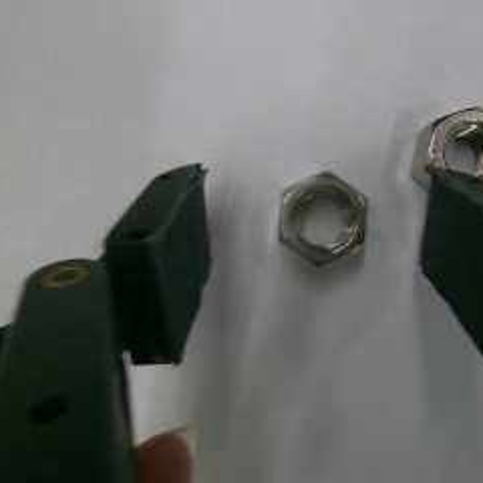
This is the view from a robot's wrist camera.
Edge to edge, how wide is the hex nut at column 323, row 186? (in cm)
2.1 centimeters
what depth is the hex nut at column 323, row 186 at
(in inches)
4.1 inches
